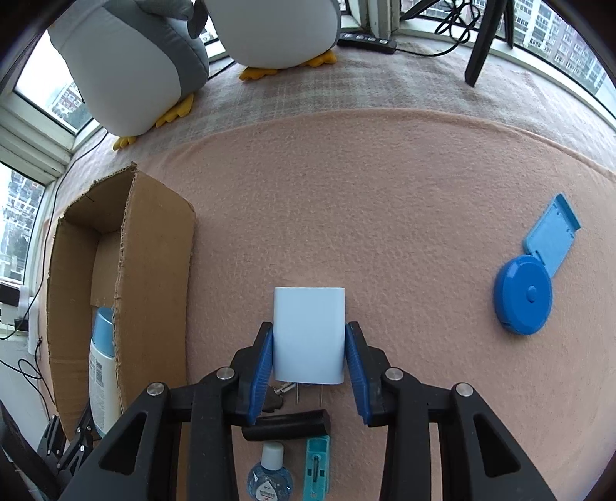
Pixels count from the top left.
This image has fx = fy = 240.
### Could you estimate how far the spot at (308, 332) is from the camera? Answer in a sentence.
The distance from the camera to the spot at (308, 332) is 4.2in.

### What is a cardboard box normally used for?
It is normally used for storing, packing or carrying things.

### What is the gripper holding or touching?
A plain white rectangular object

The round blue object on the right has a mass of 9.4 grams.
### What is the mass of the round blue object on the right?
The round blue object on the right has a mass of 9.4 grams.

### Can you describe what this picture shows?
A black two-jaw gripper works above a pinkish-tan cloth with a cardboard box, blue items and a few small objects on it, while penguin plush toys sit near windows at the back.

